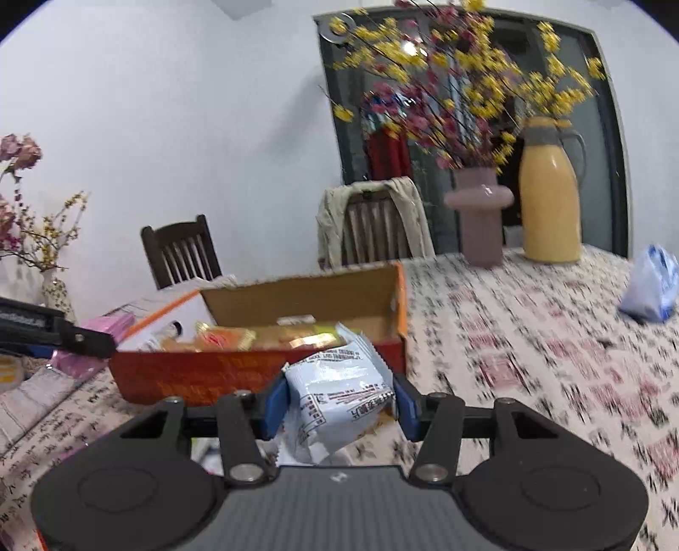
Query: between the point at (77, 312) and the point at (482, 297) which is further from camera
Result: point at (77, 312)
Query: What is the depth value of the point at (293, 70)? In metres, please. Just the number.
Result: 1.67
Query: Checking: how far is the point at (445, 231) from the point at (482, 297)? In metres, please. Just the number.
Result: 1.85
Query: The point at (281, 179) is how far from the camera? In metres, please. Just the number.
Result: 1.86
Query: What is the depth value of the point at (276, 332)? In metres, please. Just the number.
Result: 0.44
Query: What's the camera depth reading for the point at (199, 220)? In metres, please. Just the number.
Result: 1.27
Query: Tell me how far into the scene the point at (445, 231) sits, measured from the camera. In metres, please. Just the number.
Result: 2.13
